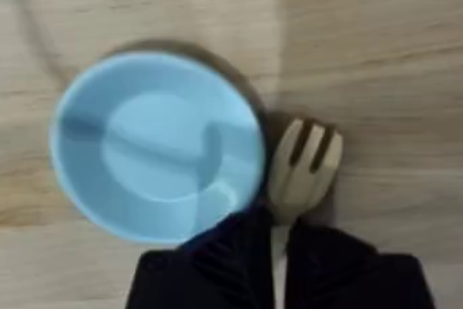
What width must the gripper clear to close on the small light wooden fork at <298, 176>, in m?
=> 0.026 m
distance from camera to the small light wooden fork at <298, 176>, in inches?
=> 7.9 in
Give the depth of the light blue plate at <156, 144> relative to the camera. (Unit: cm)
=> 19.1 cm
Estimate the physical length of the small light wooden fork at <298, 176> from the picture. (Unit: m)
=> 0.044 m
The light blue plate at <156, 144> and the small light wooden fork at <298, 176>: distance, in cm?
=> 5.7 cm
